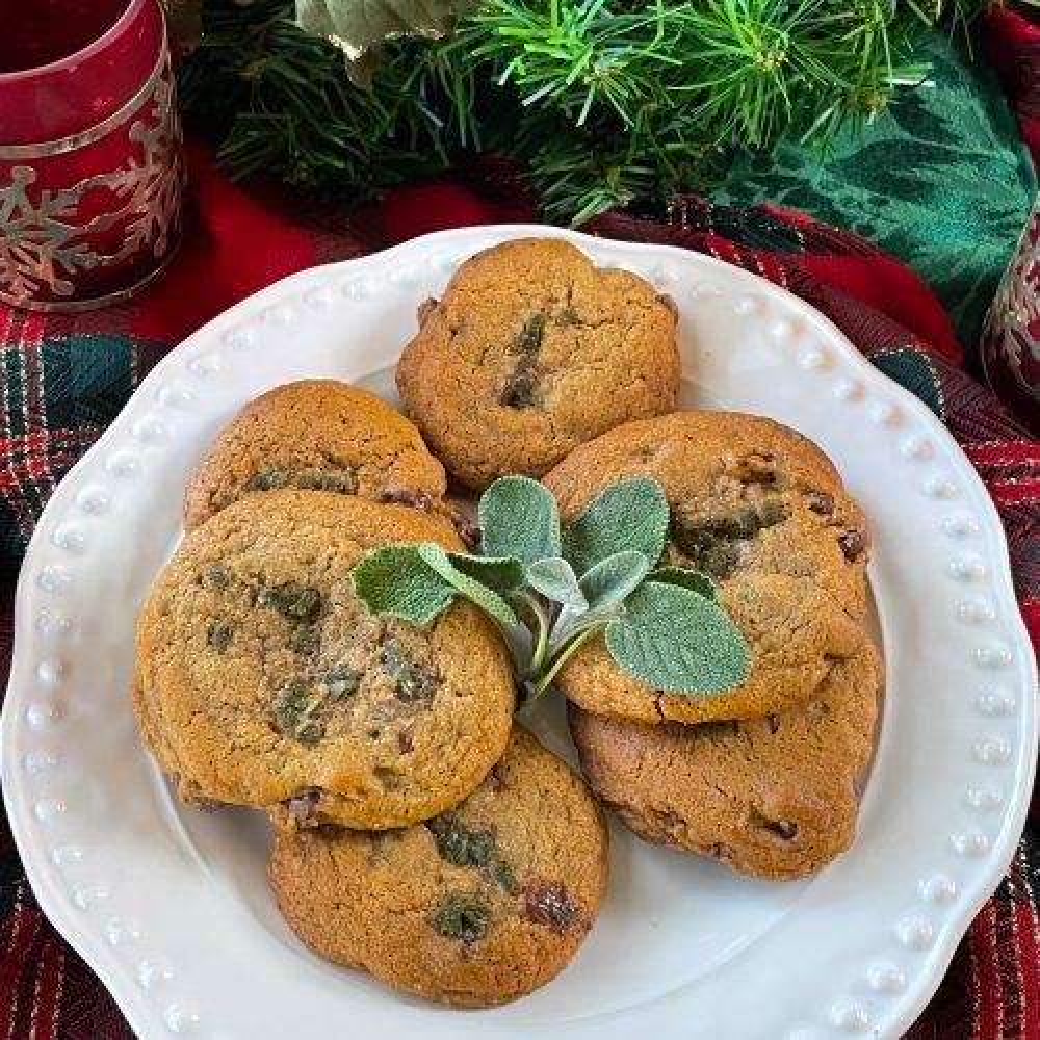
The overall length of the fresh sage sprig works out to 9.0 centimetres.
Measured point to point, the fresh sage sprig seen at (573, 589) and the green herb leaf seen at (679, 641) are 2.9 centimetres apart.
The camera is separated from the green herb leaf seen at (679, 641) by 51.3 centimetres.
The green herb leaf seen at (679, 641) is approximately 2.4 centimetres in width.
